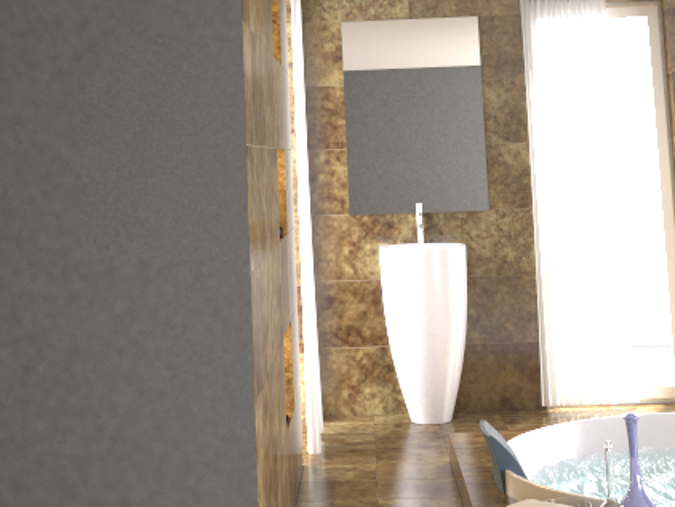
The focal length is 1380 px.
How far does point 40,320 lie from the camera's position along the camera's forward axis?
401 cm

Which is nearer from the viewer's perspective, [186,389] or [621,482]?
[186,389]

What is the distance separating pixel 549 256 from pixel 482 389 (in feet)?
2.63

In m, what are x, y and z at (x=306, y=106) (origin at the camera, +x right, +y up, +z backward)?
(-0.17, 0.82, -7.76)

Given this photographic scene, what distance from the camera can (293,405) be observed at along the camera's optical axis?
6064 millimetres

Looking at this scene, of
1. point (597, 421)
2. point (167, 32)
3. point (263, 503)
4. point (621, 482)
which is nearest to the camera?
point (167, 32)

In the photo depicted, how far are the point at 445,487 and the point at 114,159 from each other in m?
2.74

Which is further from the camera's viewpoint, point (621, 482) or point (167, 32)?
point (621, 482)

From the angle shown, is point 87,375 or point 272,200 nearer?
point 87,375

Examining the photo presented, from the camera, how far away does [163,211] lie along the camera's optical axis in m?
3.98

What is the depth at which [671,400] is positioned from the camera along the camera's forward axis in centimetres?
796

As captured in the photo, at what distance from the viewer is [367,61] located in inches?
305

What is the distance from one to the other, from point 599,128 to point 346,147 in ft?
4.58

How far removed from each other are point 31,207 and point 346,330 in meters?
4.00

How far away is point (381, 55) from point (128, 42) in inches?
154

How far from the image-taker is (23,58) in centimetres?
396

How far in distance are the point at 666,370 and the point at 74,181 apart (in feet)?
19.8

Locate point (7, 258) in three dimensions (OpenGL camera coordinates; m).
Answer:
(-0.94, -0.01, -4.00)

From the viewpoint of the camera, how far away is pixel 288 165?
6.28m

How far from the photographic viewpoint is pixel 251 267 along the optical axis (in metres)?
4.04

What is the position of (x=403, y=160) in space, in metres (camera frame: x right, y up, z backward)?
(0.37, 0.51, -7.77)

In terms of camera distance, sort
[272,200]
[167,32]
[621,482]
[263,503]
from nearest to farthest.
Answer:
[167,32], [263,503], [272,200], [621,482]

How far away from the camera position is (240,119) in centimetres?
396
